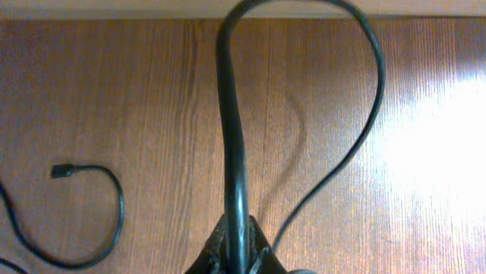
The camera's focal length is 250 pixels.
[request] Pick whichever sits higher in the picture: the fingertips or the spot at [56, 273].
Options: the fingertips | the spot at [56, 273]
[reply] the fingertips
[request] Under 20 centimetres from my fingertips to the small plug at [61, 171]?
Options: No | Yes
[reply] No
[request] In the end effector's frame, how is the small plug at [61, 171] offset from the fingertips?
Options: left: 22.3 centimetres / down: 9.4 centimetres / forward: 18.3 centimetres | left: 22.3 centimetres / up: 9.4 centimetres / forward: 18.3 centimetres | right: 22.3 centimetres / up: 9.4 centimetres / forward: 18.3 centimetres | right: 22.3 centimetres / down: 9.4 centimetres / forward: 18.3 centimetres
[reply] left: 22.3 centimetres / down: 9.4 centimetres / forward: 18.3 centimetres
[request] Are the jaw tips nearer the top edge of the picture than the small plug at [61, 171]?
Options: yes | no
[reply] no
